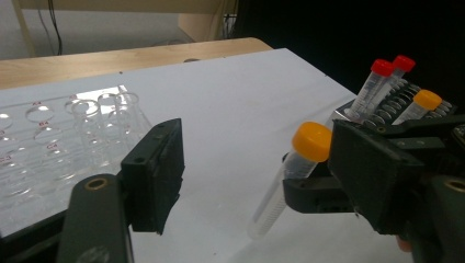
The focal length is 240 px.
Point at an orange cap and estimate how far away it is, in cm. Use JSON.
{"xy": [312, 136], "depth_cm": 12.6}
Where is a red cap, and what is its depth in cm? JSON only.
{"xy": [382, 67], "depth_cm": 25.4}
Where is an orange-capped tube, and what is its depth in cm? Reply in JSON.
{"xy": [308, 152], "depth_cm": 12.6}
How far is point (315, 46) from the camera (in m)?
1.104
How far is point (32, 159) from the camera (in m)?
0.146
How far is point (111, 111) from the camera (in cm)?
19.3
